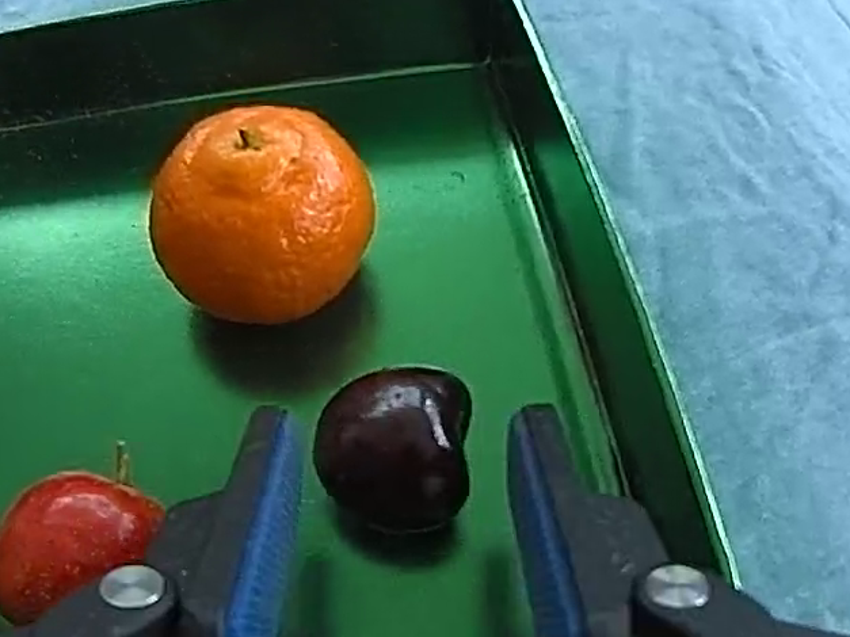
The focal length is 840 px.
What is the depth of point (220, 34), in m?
0.212
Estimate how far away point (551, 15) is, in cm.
23.9
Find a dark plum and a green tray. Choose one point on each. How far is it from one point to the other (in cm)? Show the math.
Dark plum: pixel (392, 449), depth: about 13.3 cm
Green tray: pixel (45, 102), depth: about 21.7 cm
Difference across the image: about 12.0 cm
Depth difference = 21.7 - 13.3 = 8.4 cm
Total distance = sqrt(difference across the image^2 + depth difference^2) = sqrt(12.0^2 + 8.4^2) = 14.6 cm
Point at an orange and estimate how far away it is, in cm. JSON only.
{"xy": [262, 210], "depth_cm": 15.2}
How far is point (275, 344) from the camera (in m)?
0.173
